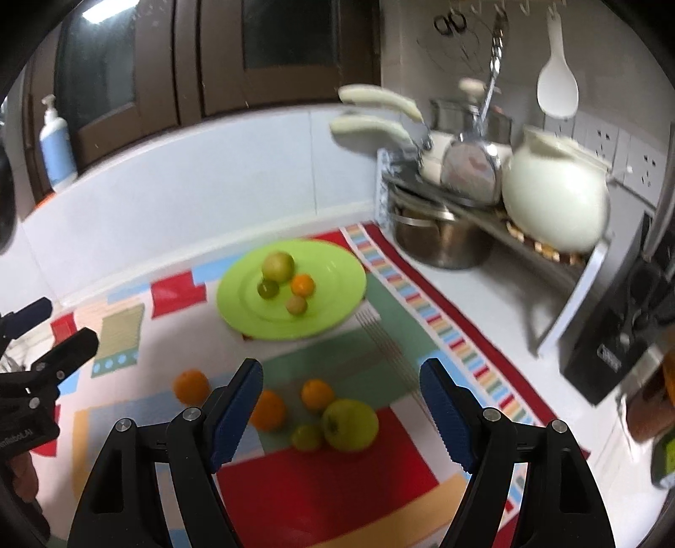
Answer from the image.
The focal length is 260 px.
The surface at 403,438 is at a depth of 21.5 cm.
The straight-line distance between the surface at 126,372 and the surface at 403,438 is 36.3 cm.
The Euclidean distance from the surface at 505,245 to the surface at 186,305 measures 61.0 cm.
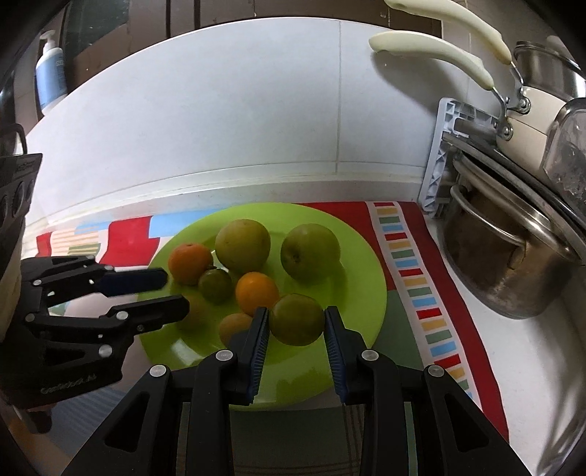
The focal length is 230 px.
The surface at 354,434 is at a depth of 10.5 cm.
The straight-line distance between the surface at 258,335 and the surface at 367,205 is 21.6 cm.
The Euclidean distance from the surface at 122,261 to the surface at 190,392 measures 25.0 cm.
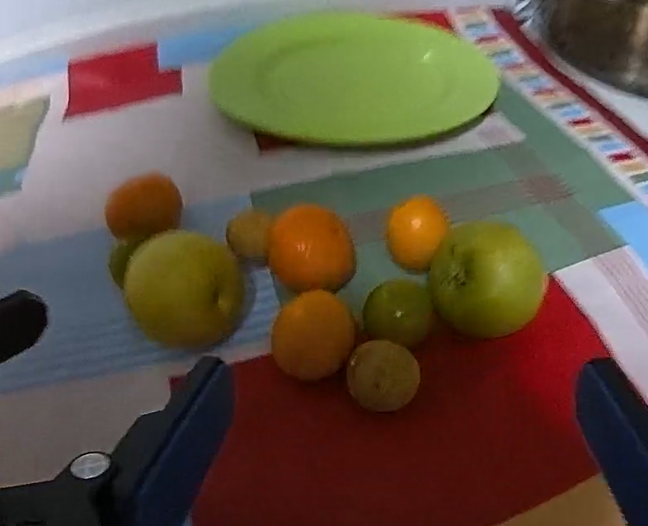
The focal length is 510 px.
The surface at 414,2 is at a depth of 45.4 cm.
The straight-line distance between the surface at 458,259 and the surface at 564,151 is 17.3 cm.
The Euclidean distance from the surface at 56,234 to the surface at 159,299 measures 12.6 cm.
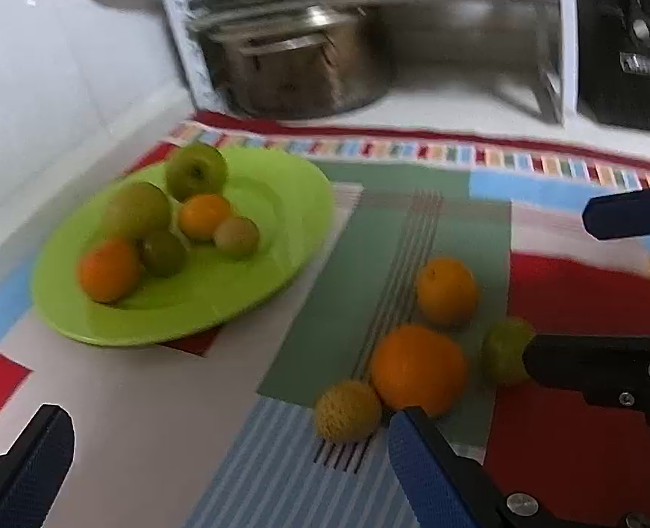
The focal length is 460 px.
The surface at 151,494 is at a depth of 17.1 cm.
The straight-line distance between the surface at 151,494 and the surface at 463,372 is 14.3 cm.
The Euclidean distance from the surface at 9,140 to the surface at 28,208 measures 6.0 cm.
